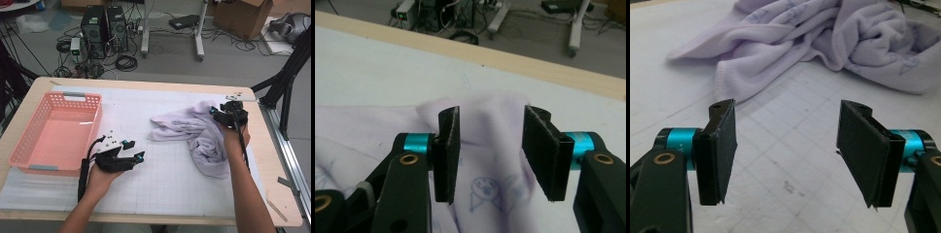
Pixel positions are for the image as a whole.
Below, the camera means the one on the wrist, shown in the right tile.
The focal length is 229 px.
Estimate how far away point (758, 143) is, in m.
0.182
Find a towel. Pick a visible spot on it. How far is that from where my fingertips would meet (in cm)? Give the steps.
Where the fingertips would meet: pixel (786, 119), depth ≈ 11.2 cm
Towel: pixel (816, 38), depth ≈ 29.4 cm
Ahead = object depth - fingertip depth = 29.4 - 11.2 = 18.2 cm
Right of the fingertips ≈ 5.6 cm
Down from the fingertips ≈ -9.3 cm
Total distance = √(ahead² + right² + down²) = √(18.2² + 5.6² + (-9.3)²) = 21.2 cm
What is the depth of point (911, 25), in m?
0.289
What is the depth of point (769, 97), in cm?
22.6
